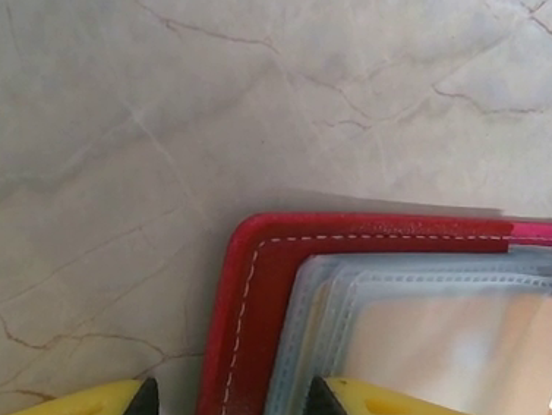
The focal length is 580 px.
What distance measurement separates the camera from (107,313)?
83 millimetres

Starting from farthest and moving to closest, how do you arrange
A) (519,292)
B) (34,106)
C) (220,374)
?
(519,292) → (220,374) → (34,106)

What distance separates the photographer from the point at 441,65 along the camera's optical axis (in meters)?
0.09

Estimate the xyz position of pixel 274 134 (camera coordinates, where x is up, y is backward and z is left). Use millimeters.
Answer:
(11, -85, 0)

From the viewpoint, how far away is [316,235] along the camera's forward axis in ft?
0.30

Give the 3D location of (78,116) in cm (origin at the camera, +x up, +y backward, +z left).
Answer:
(1.2, -7.1, 2.5)

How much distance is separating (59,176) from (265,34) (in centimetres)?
3.4

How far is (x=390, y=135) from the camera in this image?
9.4 cm

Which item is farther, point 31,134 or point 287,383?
point 287,383

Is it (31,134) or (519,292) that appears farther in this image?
(519,292)

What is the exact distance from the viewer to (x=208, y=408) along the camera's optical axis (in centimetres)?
9.4

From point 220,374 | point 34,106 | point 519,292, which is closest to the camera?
point 34,106

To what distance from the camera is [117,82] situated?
72 mm

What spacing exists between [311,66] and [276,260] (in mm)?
29

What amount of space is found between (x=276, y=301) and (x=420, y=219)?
0.03 metres

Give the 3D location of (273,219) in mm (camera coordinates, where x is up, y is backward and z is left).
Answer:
(-2, -87, 1)

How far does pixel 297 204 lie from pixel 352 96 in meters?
0.02

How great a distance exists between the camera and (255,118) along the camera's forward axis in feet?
0.27

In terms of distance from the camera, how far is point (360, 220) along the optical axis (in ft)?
0.31

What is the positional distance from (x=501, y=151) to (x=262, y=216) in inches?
1.88

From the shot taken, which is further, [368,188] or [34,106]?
[368,188]

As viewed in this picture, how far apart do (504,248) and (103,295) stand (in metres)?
0.07

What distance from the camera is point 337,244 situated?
93mm
